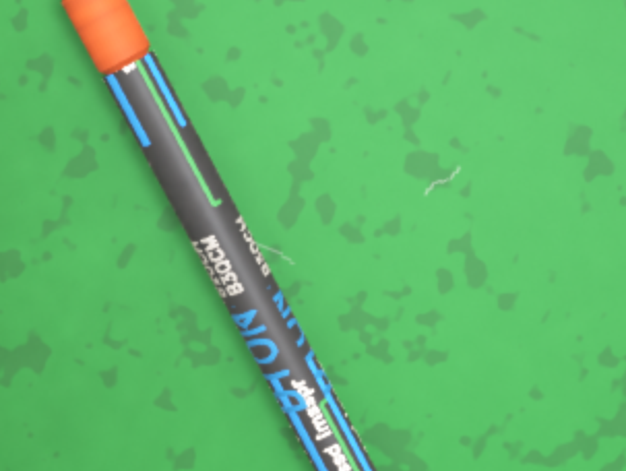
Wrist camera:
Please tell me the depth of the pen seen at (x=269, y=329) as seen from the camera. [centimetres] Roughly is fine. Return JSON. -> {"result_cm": 19}
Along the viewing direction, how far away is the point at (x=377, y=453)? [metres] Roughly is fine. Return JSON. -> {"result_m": 0.20}
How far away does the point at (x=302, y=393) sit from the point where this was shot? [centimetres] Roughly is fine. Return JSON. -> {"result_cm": 19}
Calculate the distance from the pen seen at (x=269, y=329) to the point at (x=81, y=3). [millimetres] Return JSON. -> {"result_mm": 55}
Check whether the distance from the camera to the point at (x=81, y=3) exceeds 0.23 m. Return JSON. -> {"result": false}
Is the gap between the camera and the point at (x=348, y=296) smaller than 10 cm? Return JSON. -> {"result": false}
